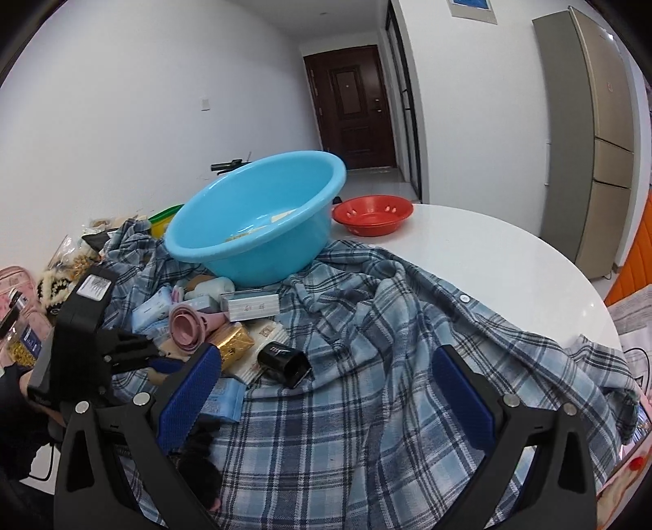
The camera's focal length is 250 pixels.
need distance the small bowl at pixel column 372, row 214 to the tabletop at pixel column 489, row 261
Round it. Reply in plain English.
The real-world distance between the small bowl at pixel column 372, row 214 and the tabletop at pixel column 489, row 261 is approximately 26 cm.

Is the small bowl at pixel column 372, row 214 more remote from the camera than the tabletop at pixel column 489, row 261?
yes

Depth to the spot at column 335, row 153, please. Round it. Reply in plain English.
The spot at column 335, row 153 sits 394 cm from the camera.

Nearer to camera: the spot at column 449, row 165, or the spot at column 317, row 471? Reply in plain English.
Looking at the spot at column 449, row 165 and the spot at column 317, row 471, the camera sits closer to the spot at column 317, row 471.

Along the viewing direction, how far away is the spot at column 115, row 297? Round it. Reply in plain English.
The distance from the camera to the spot at column 115, row 297 is 32 cm.

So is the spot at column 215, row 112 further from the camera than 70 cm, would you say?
yes

